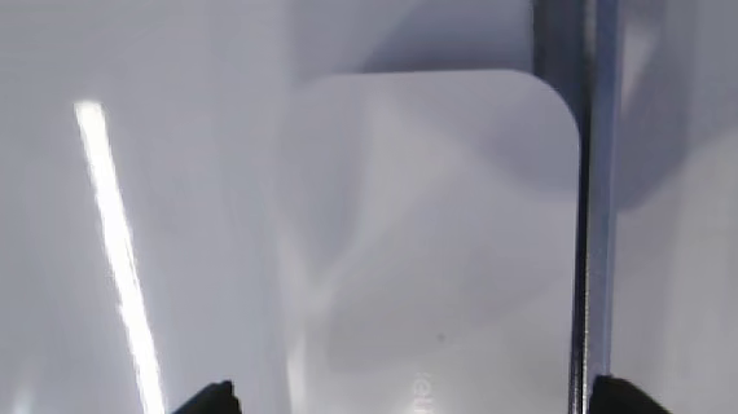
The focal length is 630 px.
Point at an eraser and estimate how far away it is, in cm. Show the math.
Pixel: (427, 312)
Opposite edges: (286, 340), (570, 340)
Size in pixels = 570 - 286 = 284 px
Actual size ≈ 6.3 cm
Distance from the camera = focal length * actual size / size in pixels = 630 * 6.3 / 284 = 14.0 cm
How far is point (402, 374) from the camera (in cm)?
14.3
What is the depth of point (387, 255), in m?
0.135
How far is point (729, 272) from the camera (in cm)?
16.4
